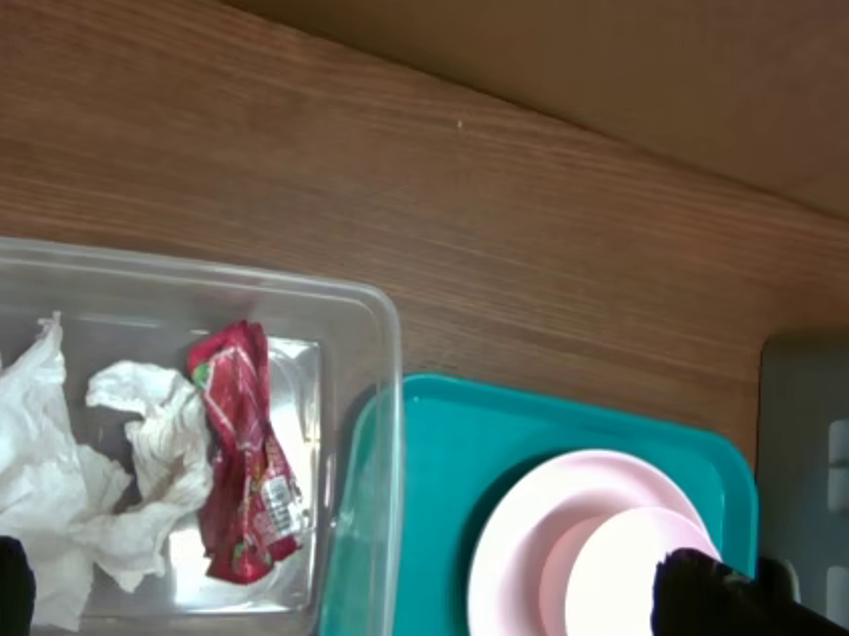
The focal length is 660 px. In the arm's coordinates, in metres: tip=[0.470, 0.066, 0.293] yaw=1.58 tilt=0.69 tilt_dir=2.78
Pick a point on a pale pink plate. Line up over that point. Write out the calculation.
Pale pink plate: pixel (592, 484)
Spot straight below the gripper: (202, 491)
Error right in the picture ≈ 0.252 m
Error up in the picture ≈ 0.003 m
Picture right, in the arm's axes = (cos(yaw), sin(yaw)) = (cos(1.58), sin(1.58)) = (-0.009, 1.000)
Picture up, in the arm's axes = (-sin(yaw), cos(yaw)) = (-1.000, -0.009)
Move = error right × picture right + error up × picture up = 0.252 × (-0.009, 1.000) + 0.003 × (-1.000, -0.009) = (-0.005, 0.252) m
Goal = tip + move = (0.470, 0.066) + (-0.005, 0.252) = (0.465, 0.318) m
Distance to move = √((-0.005)² + 0.252²) = 0.252 m
Already lined up (within 0.02 m)? 0.252 ≥ 0.02, so no
